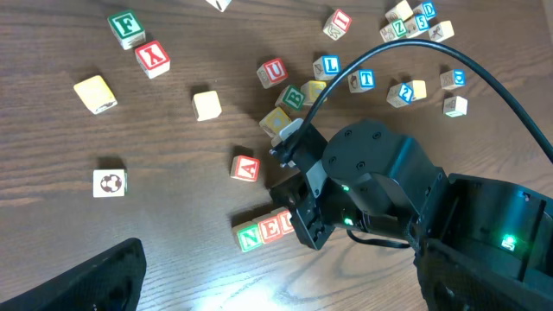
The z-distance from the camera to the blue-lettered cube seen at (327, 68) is 17.2 in.
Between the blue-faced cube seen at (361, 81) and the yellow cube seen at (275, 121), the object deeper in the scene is the blue-faced cube.
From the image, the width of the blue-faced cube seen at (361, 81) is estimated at 1.8 in.
